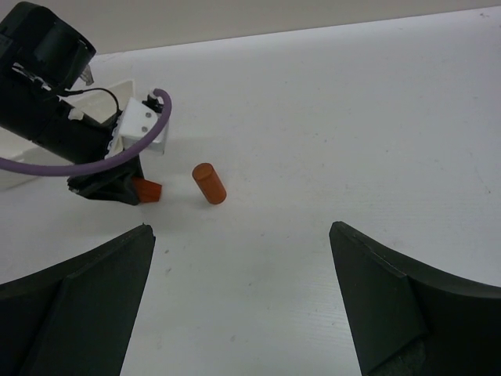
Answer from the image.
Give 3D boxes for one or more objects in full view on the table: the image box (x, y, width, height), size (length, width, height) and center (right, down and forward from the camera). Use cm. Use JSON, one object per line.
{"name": "orange cylinder", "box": [192, 163, 35, 41], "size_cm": [2.8, 2.7, 5.9], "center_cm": [-5.3, -0.2, 41.2]}

